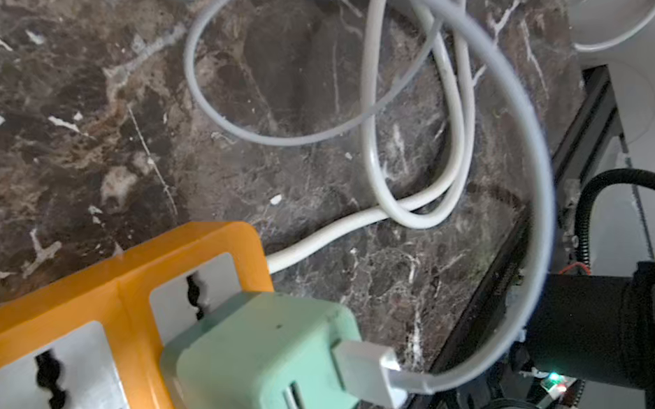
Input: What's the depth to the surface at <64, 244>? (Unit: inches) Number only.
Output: 5.5
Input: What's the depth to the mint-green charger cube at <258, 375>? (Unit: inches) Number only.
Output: 4.3
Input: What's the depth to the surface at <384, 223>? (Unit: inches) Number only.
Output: 10.9
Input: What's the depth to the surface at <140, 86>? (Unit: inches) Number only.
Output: 6.5
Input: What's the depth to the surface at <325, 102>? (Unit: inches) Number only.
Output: 9.7
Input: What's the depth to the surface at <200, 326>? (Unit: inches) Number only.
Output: 5.5
